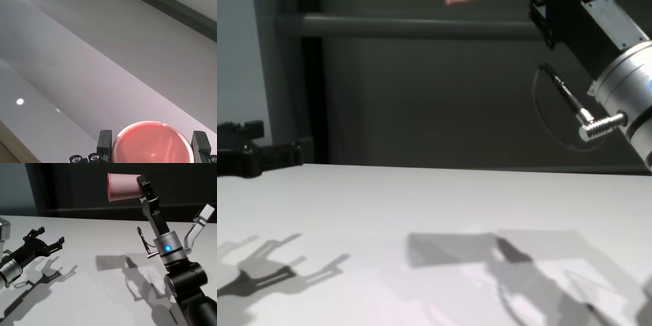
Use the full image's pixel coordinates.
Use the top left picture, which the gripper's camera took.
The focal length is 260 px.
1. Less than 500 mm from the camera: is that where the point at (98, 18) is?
Nope.
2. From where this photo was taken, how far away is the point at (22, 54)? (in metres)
Maybe 1.223 m.
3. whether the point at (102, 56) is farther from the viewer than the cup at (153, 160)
Yep.
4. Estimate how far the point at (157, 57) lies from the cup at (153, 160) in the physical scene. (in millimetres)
approx 666 mm
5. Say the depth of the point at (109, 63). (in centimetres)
Its depth is about 77.7 cm.
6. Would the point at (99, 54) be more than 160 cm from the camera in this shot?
Nope.
